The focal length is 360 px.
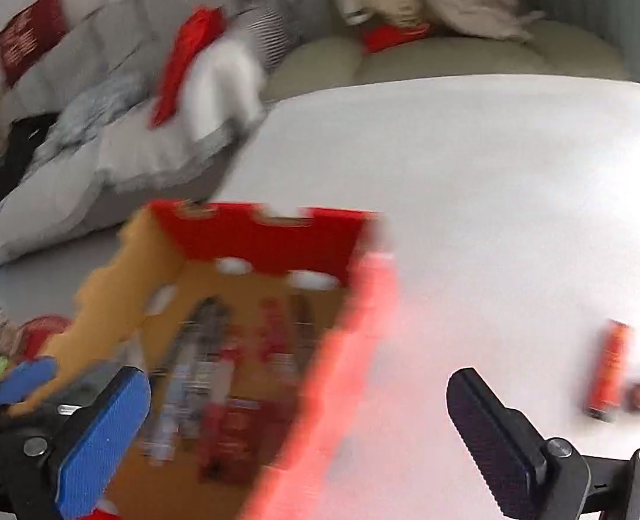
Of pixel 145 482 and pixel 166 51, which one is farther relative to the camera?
pixel 166 51

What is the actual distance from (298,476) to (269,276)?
0.198 meters

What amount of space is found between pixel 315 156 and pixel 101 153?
0.980 meters

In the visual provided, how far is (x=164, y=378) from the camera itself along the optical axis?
0.958ft

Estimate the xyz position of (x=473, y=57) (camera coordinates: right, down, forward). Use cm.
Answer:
(38.6, -50.0, 73.5)

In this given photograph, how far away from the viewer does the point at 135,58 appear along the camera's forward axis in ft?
4.121

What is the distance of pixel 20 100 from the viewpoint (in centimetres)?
137.3

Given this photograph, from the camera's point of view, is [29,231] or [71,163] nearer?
[71,163]

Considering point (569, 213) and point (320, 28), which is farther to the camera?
point (320, 28)

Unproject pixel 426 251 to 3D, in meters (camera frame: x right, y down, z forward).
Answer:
(0.094, -0.008, 0.309)

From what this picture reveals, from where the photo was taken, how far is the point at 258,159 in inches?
19.35

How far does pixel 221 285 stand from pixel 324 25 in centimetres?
128.4

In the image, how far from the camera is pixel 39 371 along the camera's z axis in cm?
18.9

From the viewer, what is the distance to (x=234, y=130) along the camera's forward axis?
3.070 ft

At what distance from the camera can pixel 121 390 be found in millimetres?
83

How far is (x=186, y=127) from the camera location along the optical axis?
90.9 centimetres

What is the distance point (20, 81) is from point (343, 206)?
217.3 cm

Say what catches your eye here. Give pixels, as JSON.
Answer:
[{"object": "orange lighter", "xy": [608, 369]}]
